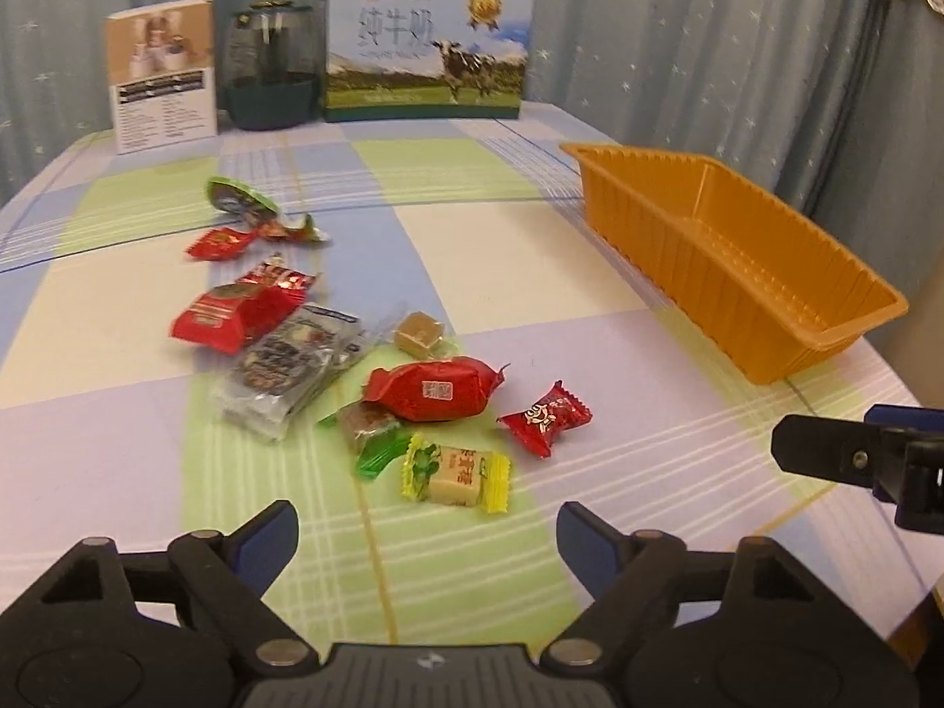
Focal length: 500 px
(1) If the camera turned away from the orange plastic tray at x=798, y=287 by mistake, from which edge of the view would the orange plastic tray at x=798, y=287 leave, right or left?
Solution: right
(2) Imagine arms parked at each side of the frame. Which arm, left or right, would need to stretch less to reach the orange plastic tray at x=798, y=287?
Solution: right
